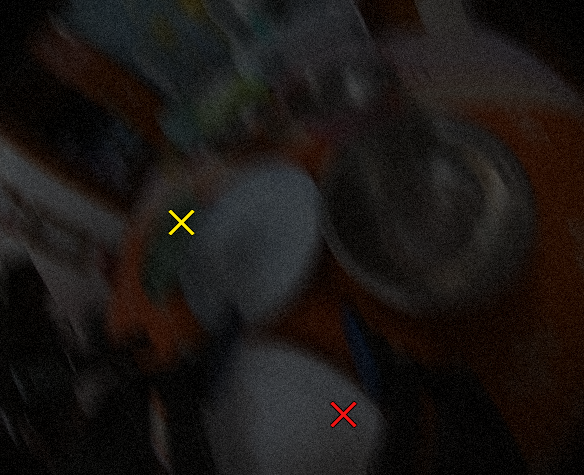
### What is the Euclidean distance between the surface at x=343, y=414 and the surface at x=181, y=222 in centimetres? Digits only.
33.5

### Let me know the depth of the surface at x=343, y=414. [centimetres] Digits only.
11.8

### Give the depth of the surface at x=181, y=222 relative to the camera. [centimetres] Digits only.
32.5

